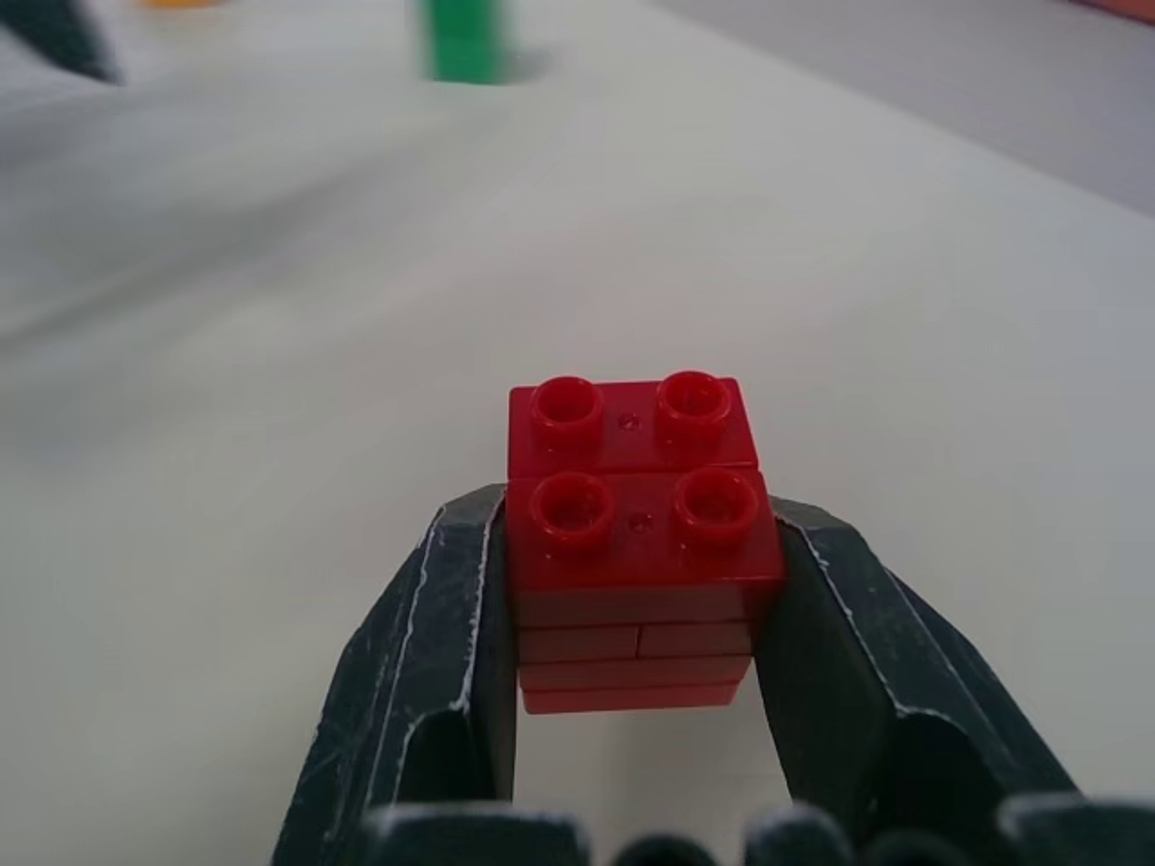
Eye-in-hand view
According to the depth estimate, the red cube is 3.0 inches from the camera.
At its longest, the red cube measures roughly 1.7 inches.
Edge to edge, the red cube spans 1.2 inches.
